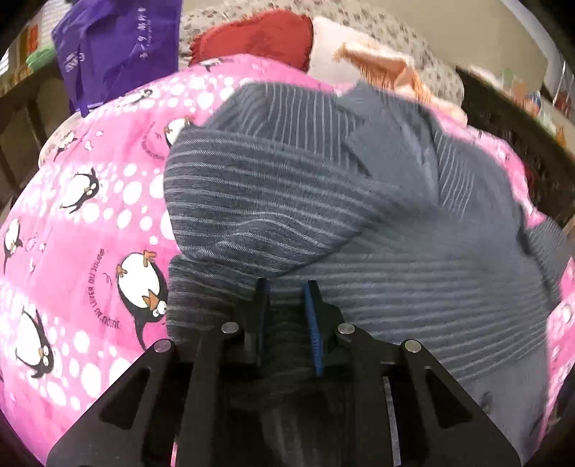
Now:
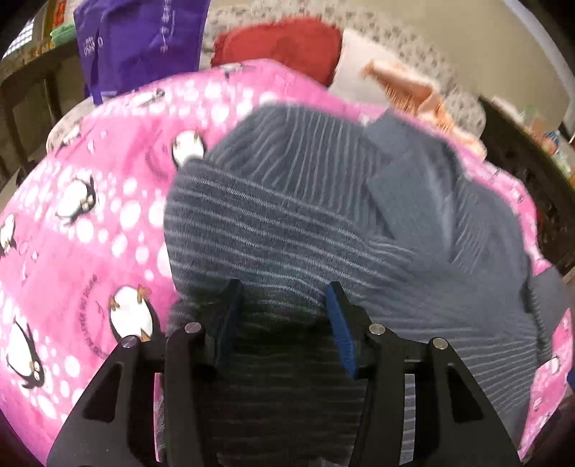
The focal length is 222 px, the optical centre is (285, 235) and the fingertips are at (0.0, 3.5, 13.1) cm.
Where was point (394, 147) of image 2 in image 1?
[368, 110]
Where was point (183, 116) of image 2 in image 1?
[172, 107]
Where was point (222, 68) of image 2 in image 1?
[202, 64]
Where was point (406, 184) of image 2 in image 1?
[383, 140]
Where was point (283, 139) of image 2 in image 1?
[264, 107]
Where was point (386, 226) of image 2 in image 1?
[369, 175]
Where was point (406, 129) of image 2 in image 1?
[380, 96]
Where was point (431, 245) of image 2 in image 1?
[413, 191]
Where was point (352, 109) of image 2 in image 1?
[328, 85]
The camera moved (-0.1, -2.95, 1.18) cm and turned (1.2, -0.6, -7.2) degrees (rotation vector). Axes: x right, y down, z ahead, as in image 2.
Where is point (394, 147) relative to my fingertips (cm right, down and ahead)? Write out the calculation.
Match in image 1: (368, 110)
Lens distortion: too large to triangulate
Depth ≈ 17.9 cm
Right of the camera ≈ 10.3 cm
Down from the camera ≈ -8.3 cm
Offset = (right, down, depth) − fingertips = (10.3, -8.3, 17.9) − (0.0, 3.5, 13.1) = (10.3, -11.8, 4.8) cm
Between the fingers? no
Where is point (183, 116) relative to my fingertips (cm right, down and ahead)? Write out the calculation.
Match in image 1: (172, 107)
Lens distortion: too large to triangulate
Depth ≈ 17.1 cm
Right of the camera ≈ -9.6 cm
Down from the camera ≈ -11.2 cm
Offset = (right, down, depth) − fingertips = (-9.6, -11.2, 17.1) − (0.0, 3.5, 13.1) = (-9.6, -14.7, 4.0) cm
Between the fingers? no
